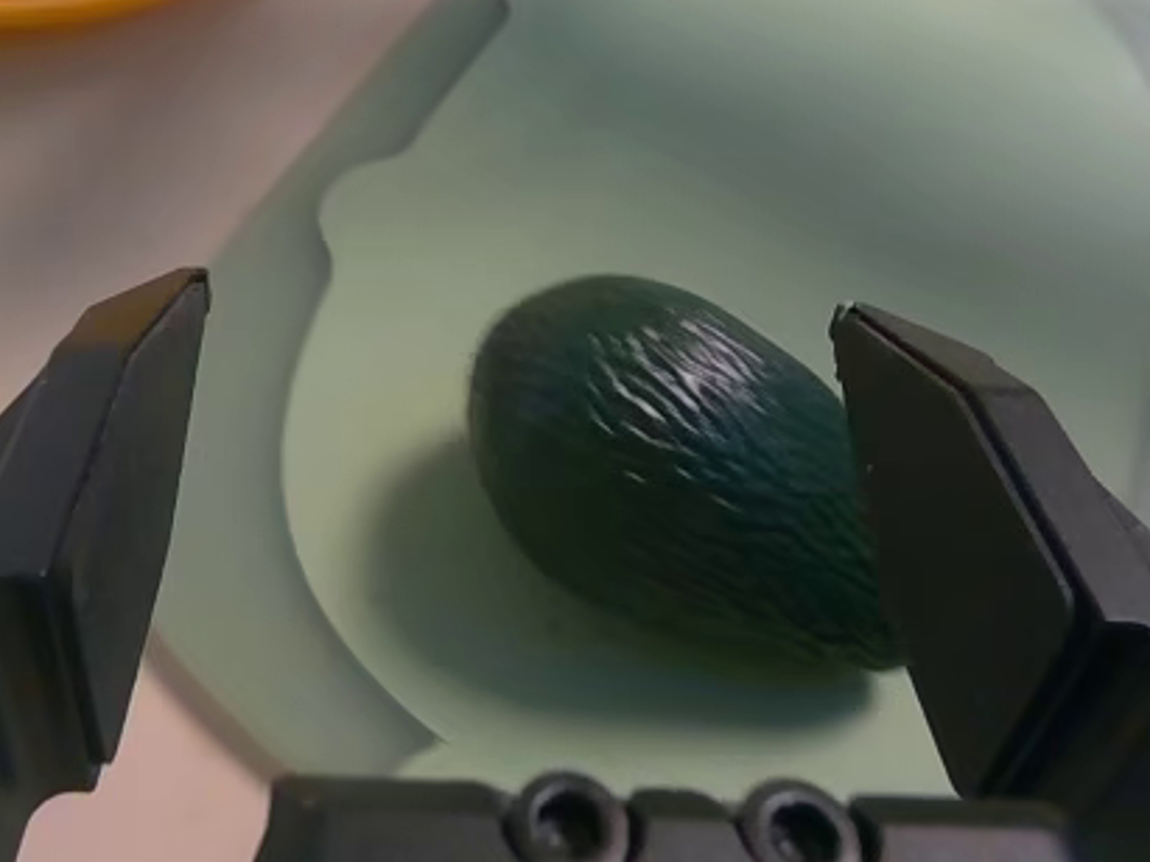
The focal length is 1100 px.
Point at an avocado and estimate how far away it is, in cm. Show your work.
Position in the image: (664, 457)
Endpoints: (650, 624), (749, 326)
Apparent span = √((749 − 650)² + (624 − 326)²) = 314 px
Physical span ≈ 5.3 cm
Distance = focal length × physical span / apparent span = 1100 × 5.3 / 314 = 18.6 cm
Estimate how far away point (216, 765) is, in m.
0.20
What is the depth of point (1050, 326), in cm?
25.4
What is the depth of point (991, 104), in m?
0.30
